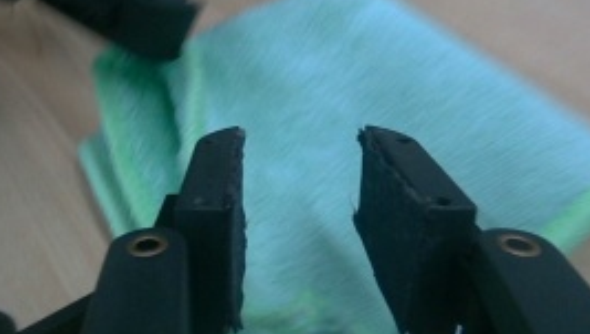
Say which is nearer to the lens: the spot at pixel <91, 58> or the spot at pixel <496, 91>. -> the spot at pixel <496, 91>
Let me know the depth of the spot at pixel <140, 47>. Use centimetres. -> Estimated at 12.5 centimetres.
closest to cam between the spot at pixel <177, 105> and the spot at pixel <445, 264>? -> the spot at pixel <445, 264>
